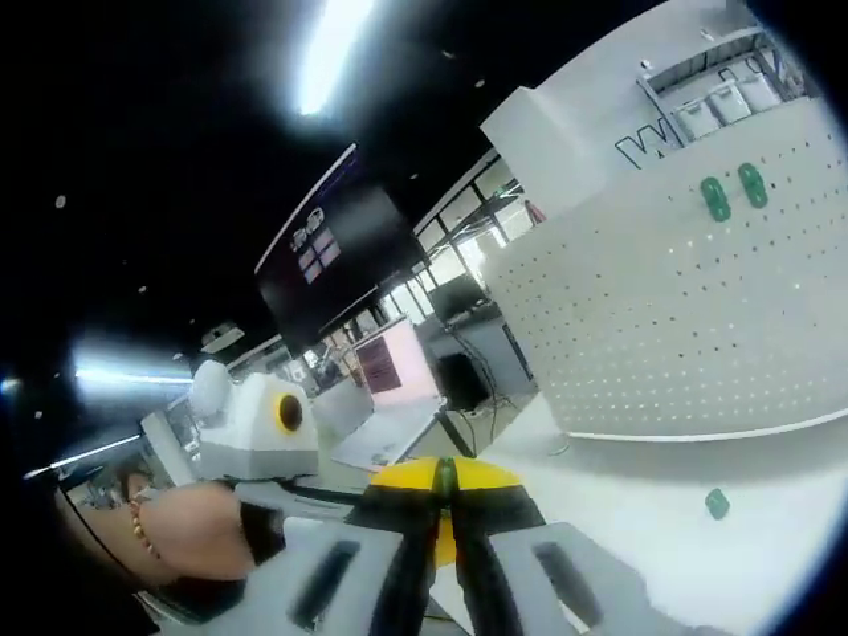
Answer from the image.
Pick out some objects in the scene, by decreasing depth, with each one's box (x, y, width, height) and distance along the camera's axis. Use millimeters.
1. black computer monitor: [429, 273, 59, 49], 3001 mm
2. laptop: [331, 319, 113, 153], 781 mm
3. large black monitor: [256, 148, 165, 207], 610 mm

